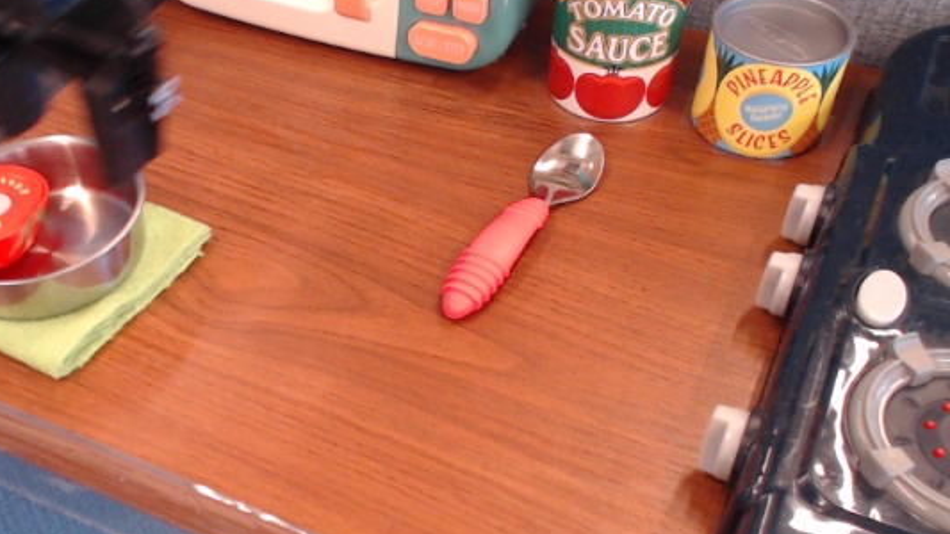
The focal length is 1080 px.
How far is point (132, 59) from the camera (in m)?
0.35
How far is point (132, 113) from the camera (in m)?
0.36
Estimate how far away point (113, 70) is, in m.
0.35
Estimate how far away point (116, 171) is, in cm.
38.2
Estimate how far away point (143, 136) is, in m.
0.39
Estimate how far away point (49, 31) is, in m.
0.38
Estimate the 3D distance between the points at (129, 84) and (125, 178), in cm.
4.1
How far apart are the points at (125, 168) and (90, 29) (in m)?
0.05
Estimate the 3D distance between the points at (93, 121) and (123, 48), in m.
0.03
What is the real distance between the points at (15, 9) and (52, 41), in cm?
2.1
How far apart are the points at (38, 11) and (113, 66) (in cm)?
2.8
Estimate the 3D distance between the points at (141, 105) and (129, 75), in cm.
1.2
